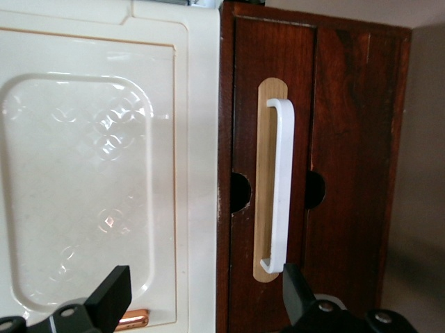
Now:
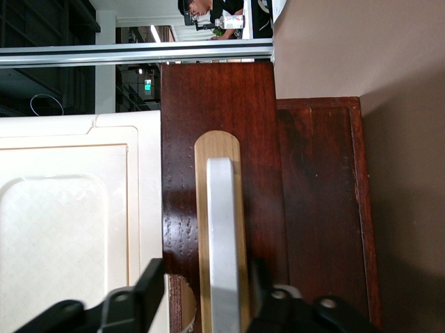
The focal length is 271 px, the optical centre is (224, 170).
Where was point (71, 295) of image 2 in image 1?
[109, 217]
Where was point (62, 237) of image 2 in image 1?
[94, 154]
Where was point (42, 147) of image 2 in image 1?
[60, 34]
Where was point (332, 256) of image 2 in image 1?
[362, 181]
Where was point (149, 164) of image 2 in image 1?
[200, 74]
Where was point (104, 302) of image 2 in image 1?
on the gripper
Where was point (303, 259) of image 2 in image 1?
[340, 182]
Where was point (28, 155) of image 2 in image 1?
[41, 42]
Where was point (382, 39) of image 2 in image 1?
out of view
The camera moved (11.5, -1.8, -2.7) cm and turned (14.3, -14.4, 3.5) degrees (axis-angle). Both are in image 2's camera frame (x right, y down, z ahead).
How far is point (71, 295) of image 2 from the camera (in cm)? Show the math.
Same point in image 1: (109, 217)
Lens distortion: small
Corrected for the turn = (109, 217) rotated by (-14.3, 14.4, -3.5) degrees = (183, 291)
Parallax in x = 183 − 71 = 112 px
Pixels from centre = 183 − 224 = -41 px
Depth = (focal length × move right − pixels from centre × move ahead) / parallax = (271 × 11.5 − (-41) × (-2.7)) / 112 = (3116.5 − 110.7) / 112 = 3005.8 / 112 = 26.8 cm
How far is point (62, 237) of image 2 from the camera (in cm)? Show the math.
Same point in image 1: (94, 154)
Lens distortion: small
Corrected for the turn = (94, 154) rotated by (-14.3, 14.4, -3.5) degrees = (170, 227)
Parallax in x = 170 − 62 = 108 px
Pixels from centre = 170 − 224 = -54 px
Depth = (focal length × move right − pixels from centre × move ahead) / parallax = (271 × 11.5 − (-54) × (-2.7)) / 108 = (3116.5 − 145.8) / 108 = 2970.7 / 108 = 27.5 cm
